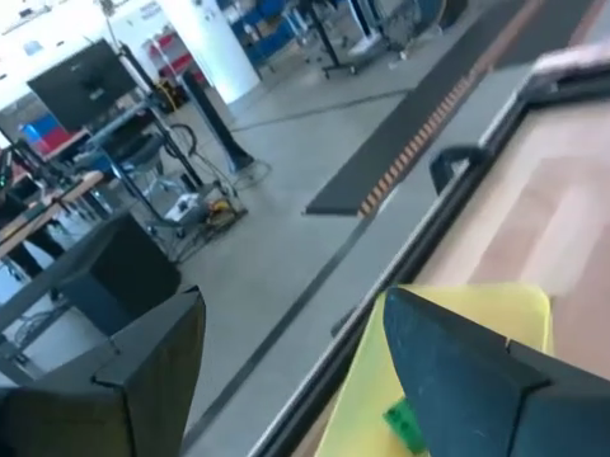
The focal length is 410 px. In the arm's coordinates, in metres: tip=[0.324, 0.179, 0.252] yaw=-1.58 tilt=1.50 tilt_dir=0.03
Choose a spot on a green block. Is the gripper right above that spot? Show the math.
Green block: at (398, 417)
Spot straight below the gripper: below the picture
Offset right in the picture: about -0.007 m
Offset up in the picture: about 0.134 m
Picture right, in the arm's axes = (cos(yaw), sin(yaw)) = (cos(-1.58), sin(-1.58)) = (-0.009, -1.000)
Picture up, in the arm's axes = (-sin(yaw), cos(yaw)) = (1.000, -0.009)
Move = offset right * picture right + offset up * picture up = -0.007 * (-0.009, -1.000) + 0.134 * (1.000, -0.009) = (0.134, 0.006) m
New position = tip + move = (0.324, 0.179) + (0.134, 0.006) = (0.458, 0.185) m
Length of the move = sqrt(0.134^2 + 0.006^2) = 0.134 m
Lined up (within 0.02 m)? 0.134 >= 0.02, so no
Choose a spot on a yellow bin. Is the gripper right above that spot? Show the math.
Yellow bin: at (507, 306)
Spot straight below the gripper: below the picture
Offset right in the picture: about 0.101 m
Offset up in the picture: about 0.161 m
Picture right, in the arm's axes = (cos(yaw), sin(yaw)) = (cos(-1.58), sin(-1.58)) = (-0.009, -1.000)
Picture up, in the arm's axes = (-sin(yaw), cos(yaw)) = (1.000, -0.009)
Move = offset right * picture right + offset up * picture up = 0.101 * (-0.009, -1.000) + 0.161 * (1.000, -0.009) = (0.160, -0.102) m
New position = tip + move = (0.324, 0.179) + (0.160, -0.102) = (0.484, 0.077) m
Length of the move = sqrt(0.160^2 + (-0.102)^2) = 0.190 m
Lined up (within 0.02 m)? 0.190 >= 0.02, so no
